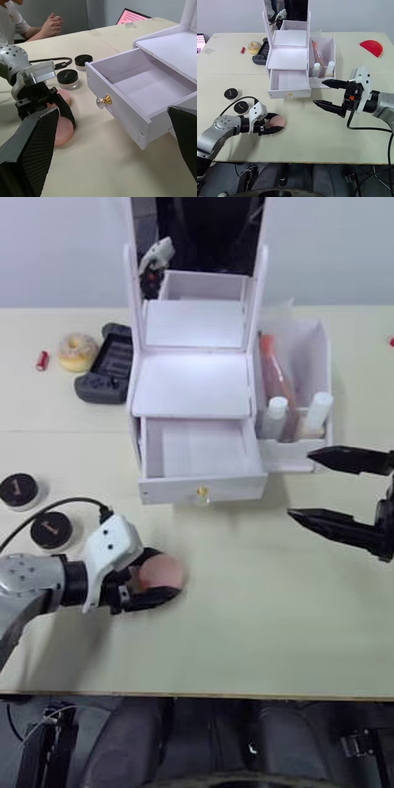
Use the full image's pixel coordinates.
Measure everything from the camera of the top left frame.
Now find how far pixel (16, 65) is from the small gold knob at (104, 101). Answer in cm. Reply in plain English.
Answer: The straight-line distance between the small gold knob at (104, 101) and pixel (16, 65) is 18.4 centimetres.
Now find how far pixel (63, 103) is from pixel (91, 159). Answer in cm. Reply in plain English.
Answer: The straight-line distance between pixel (91, 159) and pixel (63, 103) is 11.2 centimetres.
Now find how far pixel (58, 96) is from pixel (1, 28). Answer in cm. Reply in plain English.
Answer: The straight-line distance between pixel (1, 28) and pixel (58, 96) is 80.9 centimetres.
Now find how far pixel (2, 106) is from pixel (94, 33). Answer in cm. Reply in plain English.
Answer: The straight-line distance between pixel (94, 33) and pixel (2, 106) is 48.7 centimetres.
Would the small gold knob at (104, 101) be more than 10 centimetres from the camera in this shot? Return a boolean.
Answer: True
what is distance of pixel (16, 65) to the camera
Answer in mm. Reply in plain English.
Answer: From the lens, pixel (16, 65) is about 288 millimetres away.
